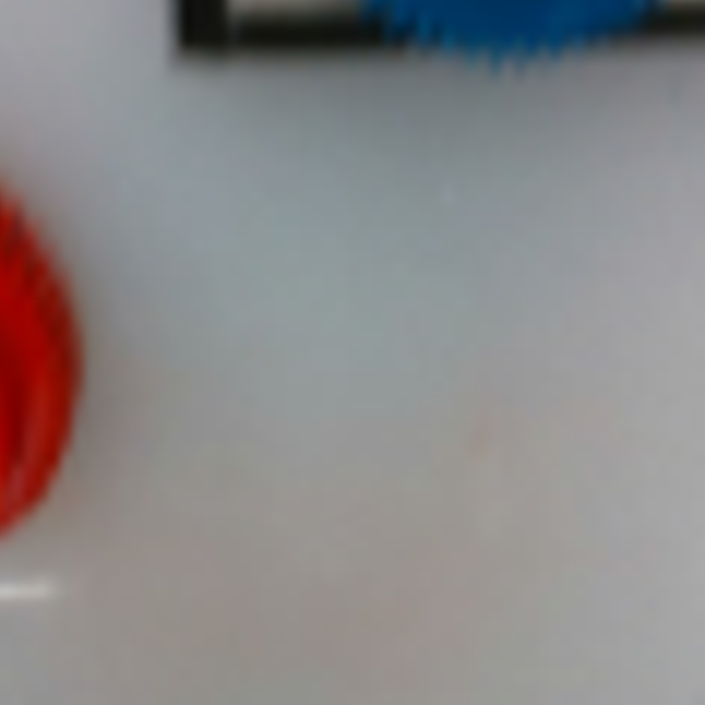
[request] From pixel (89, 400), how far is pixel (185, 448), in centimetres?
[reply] 3.4 centimeters
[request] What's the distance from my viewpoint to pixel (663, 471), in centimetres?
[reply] 29.7 centimeters
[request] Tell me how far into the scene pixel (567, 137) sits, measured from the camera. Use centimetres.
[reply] 26.1 centimeters
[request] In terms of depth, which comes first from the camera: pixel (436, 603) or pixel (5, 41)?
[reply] pixel (5, 41)
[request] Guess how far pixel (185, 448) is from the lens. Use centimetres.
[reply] 28.0 centimeters
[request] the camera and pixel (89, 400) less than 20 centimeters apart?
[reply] no
